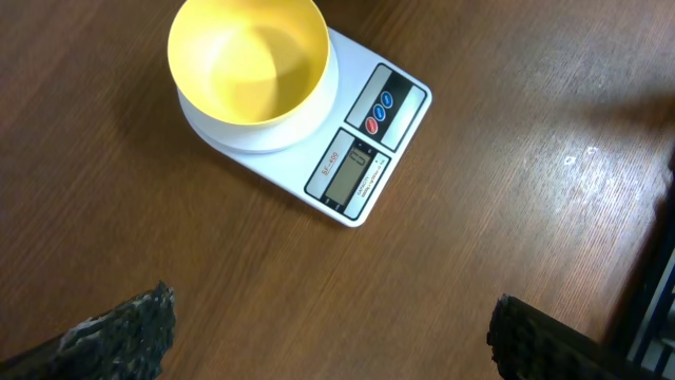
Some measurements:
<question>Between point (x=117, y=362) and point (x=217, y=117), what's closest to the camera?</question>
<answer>Point (x=117, y=362).</answer>
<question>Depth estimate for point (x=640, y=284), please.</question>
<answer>0.33 m.</answer>
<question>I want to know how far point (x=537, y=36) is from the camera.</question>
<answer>0.35 m.</answer>
